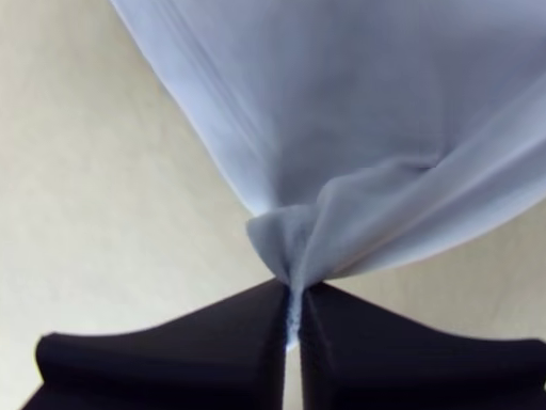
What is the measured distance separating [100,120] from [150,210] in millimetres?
40

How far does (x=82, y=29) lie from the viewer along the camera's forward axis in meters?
0.114

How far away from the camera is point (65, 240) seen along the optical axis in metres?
0.136

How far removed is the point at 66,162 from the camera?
0.127 meters

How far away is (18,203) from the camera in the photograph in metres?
0.130

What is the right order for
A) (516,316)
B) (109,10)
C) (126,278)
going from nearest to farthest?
(109,10) → (126,278) → (516,316)

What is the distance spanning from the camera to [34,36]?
113 millimetres

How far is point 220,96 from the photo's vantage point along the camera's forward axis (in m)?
0.126

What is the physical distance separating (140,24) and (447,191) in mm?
137

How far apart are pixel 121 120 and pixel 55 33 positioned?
0.152 feet

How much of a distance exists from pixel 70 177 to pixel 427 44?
149 mm

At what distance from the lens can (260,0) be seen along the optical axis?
0.117 metres

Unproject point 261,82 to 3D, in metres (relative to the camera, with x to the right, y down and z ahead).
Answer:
(-0.004, -0.043, 0.127)

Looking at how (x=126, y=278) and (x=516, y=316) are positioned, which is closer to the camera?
(x=126, y=278)

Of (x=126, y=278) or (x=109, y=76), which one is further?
(x=126, y=278)

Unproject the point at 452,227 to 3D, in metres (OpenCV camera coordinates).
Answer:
(0.078, 0.011, 0.148)

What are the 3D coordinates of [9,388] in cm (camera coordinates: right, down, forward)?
(-15.8, 11.0, 15.6)

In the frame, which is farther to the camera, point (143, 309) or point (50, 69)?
point (143, 309)

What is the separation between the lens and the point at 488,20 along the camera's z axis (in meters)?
0.123

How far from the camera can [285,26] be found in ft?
0.397

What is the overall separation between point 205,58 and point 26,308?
14.0cm

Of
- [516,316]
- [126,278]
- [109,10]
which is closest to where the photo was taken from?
[109,10]

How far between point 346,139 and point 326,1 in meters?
0.053
